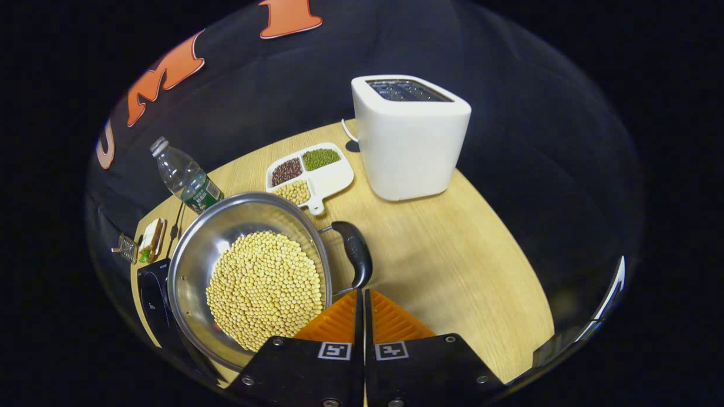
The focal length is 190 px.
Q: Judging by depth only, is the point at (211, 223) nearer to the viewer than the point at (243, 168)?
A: Yes.
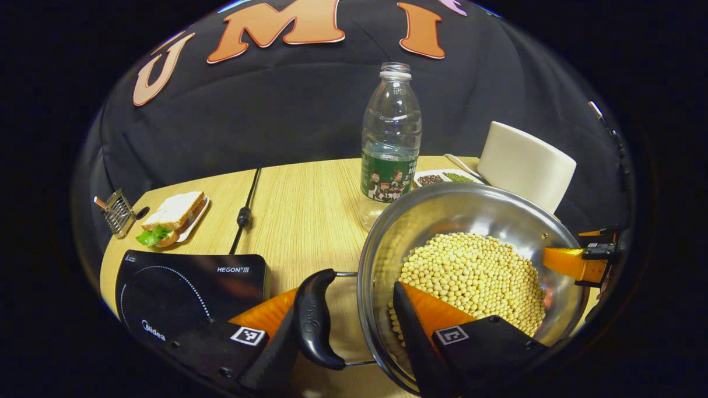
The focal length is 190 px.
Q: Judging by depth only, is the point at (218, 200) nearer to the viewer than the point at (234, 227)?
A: No.
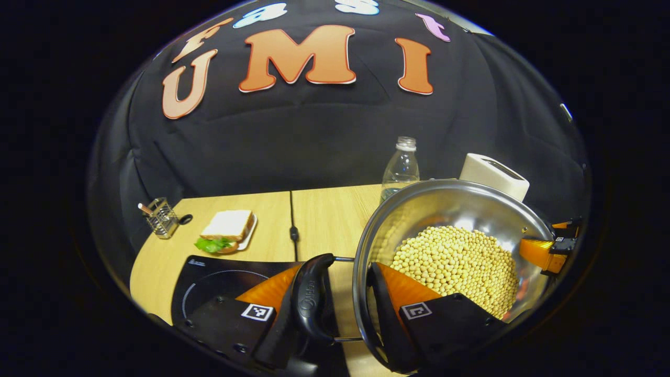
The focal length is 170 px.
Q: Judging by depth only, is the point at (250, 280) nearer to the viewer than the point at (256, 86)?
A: Yes.
